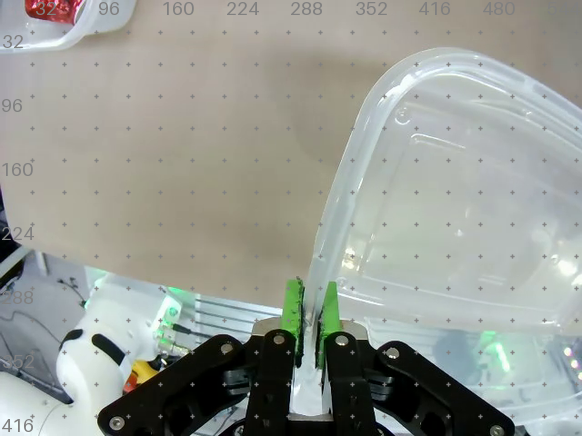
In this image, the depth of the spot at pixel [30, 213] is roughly 0.363 m.
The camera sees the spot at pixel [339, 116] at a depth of 0.296 m.
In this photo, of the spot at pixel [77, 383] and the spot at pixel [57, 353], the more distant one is the spot at pixel [57, 353].
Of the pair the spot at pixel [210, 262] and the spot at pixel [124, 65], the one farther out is the spot at pixel [210, 262].
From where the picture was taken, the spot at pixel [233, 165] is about 0.322 m away.
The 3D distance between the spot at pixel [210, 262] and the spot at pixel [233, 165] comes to 0.122 m.
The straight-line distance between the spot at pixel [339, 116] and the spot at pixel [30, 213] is 0.428 m.
